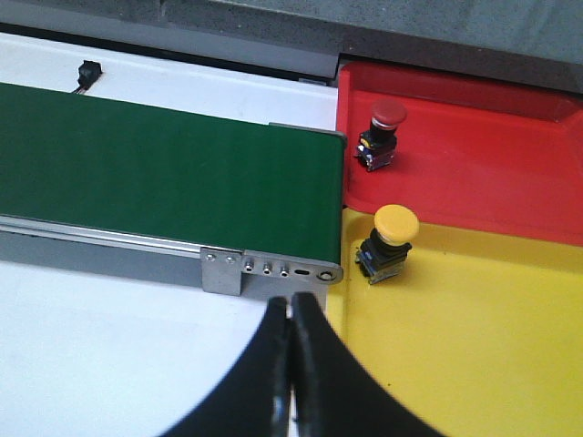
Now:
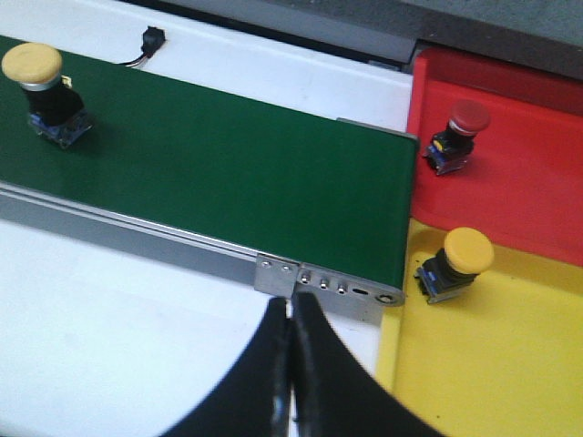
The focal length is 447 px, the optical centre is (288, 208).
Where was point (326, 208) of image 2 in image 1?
[264, 201]
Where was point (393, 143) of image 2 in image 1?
[322, 140]
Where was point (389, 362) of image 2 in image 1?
hidden
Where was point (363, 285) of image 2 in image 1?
[303, 264]
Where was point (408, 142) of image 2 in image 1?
[335, 138]
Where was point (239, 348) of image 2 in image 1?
[191, 347]
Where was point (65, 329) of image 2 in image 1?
[10, 348]
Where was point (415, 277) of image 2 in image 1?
[356, 262]
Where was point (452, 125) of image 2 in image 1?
[374, 122]
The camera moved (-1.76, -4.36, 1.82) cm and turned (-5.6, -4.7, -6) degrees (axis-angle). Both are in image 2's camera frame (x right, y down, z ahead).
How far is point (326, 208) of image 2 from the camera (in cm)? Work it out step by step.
Match in image 1: (264, 201)
Lens distortion: small
Without the rotation = (264, 201) rotated by (5.6, 4.7, 6) degrees = (304, 157)
Parallax in y = 157 - 208 = -51 px
Pixels from centre = 157 - 208 = -51 px
Depth = (focal length · move down - pixels from centre · move ahead) / parallax = (447 · (-4.36) - (-51) · 1.82) / (-51) = (-1948.92 - (-92.82)) / (-51) = -1856.1 / (-51) = 36.4 cm
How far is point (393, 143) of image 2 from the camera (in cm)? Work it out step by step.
Match in image 1: (322, 140)
Lens distortion: small
Without the rotation = (322, 140) rotated by (5.6, 4.7, 6) degrees = (370, 100)
Parallax in y = 100 - 143 = -43 px
Pixels from centre = 100 - 208 = -108 px
Depth = (focal length · move down - pixels from centre · move ahead) / parallax = (447 · (-4.36) - (-108) · 1.82) / (-43) = (-1948.92 - (-196.56)) / (-43) = -1752.36 / (-43) = 40.8 cm
